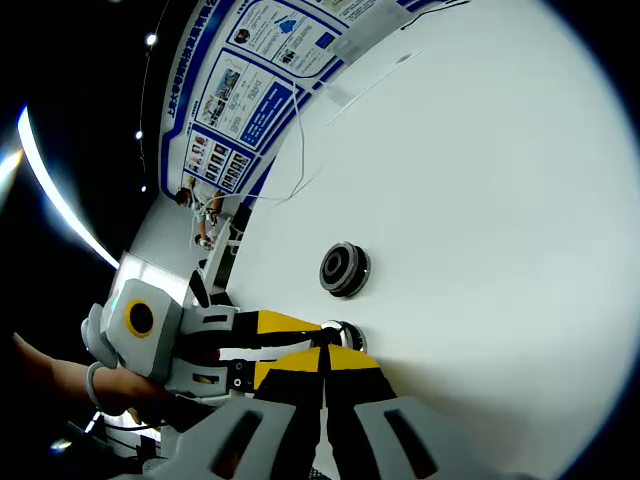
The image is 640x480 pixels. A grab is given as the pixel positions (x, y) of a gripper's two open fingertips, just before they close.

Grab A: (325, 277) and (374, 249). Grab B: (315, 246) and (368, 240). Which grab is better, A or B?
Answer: A

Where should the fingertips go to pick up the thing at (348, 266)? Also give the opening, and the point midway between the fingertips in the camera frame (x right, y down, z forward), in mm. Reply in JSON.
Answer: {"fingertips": [[330, 308], [364, 236]], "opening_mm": 66, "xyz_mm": [20, 21, 173]}

